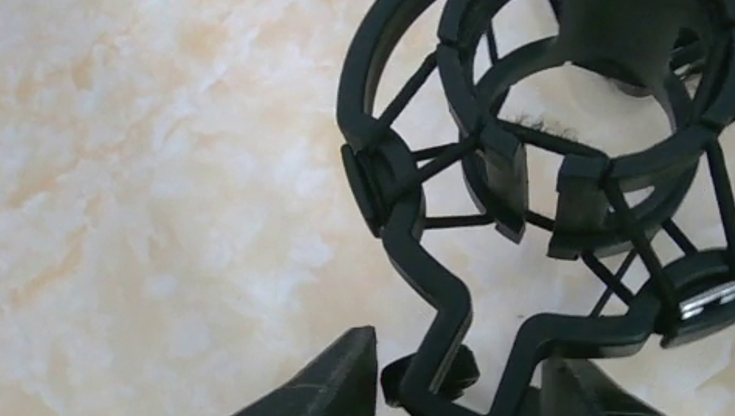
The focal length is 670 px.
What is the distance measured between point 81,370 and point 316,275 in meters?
0.13

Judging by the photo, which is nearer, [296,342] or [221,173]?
[296,342]

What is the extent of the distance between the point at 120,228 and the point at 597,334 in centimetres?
30.5

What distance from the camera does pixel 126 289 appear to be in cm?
35.6

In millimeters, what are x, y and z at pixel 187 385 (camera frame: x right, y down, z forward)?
(-86, 86, 331)

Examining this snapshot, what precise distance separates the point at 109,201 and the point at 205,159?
5.8 cm

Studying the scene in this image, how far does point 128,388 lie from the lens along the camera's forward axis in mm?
341

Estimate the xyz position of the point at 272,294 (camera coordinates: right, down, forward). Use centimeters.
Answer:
(-4.4, 4.2, 32.8)

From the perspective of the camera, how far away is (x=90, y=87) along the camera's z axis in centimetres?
39.7

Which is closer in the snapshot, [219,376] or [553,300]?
[553,300]

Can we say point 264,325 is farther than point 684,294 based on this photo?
Yes

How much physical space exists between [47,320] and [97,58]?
0.481ft

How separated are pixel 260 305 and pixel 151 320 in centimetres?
5.9

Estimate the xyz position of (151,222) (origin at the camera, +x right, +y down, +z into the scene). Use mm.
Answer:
(-109, 9, 361)

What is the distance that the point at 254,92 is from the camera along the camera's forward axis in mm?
362

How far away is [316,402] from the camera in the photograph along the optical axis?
99mm

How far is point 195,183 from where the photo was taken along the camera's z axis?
35.9 centimetres

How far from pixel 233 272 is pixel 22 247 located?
12.8 cm

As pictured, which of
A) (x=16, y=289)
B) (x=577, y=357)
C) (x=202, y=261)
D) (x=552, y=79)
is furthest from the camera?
(x=16, y=289)

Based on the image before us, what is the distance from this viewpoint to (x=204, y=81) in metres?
0.37

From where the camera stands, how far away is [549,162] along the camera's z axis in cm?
30.1

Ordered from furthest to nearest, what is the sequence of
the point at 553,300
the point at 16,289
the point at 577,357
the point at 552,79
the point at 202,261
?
1. the point at 16,289
2. the point at 202,261
3. the point at 552,79
4. the point at 553,300
5. the point at 577,357

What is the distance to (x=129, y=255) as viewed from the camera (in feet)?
1.18
